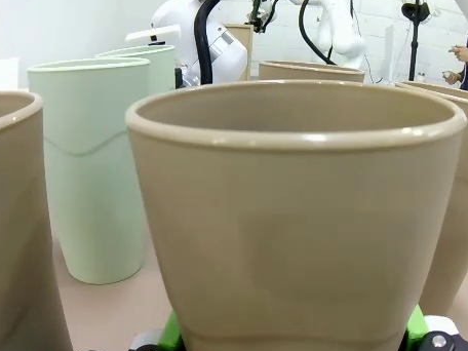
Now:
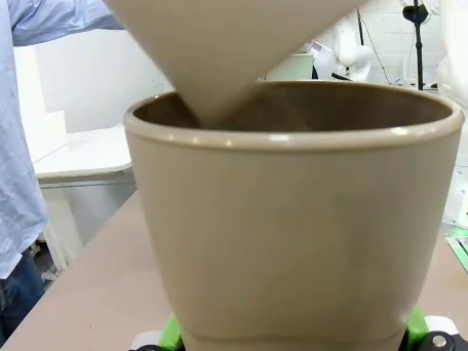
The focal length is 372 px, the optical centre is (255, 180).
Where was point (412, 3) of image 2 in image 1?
[413, 1]
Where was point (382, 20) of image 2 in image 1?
[366, 20]
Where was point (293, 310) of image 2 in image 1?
moved
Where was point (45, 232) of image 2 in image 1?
out of view
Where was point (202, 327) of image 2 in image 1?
on the gripper
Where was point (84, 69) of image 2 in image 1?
[48, 24]
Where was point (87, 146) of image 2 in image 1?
hidden
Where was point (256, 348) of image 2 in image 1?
on the gripper
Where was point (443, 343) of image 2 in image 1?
on the gripper
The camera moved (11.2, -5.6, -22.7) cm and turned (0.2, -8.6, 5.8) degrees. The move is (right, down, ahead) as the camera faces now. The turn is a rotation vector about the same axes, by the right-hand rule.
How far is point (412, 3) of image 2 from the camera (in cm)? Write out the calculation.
In image 1: (413, 1)
Lens distortion: too large to triangulate
Estimated depth ≈ 182.8 cm
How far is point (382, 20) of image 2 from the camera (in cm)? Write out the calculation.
In image 1: (366, 20)
Lens distortion: too large to triangulate
Estimated depth ≈ 308.2 cm
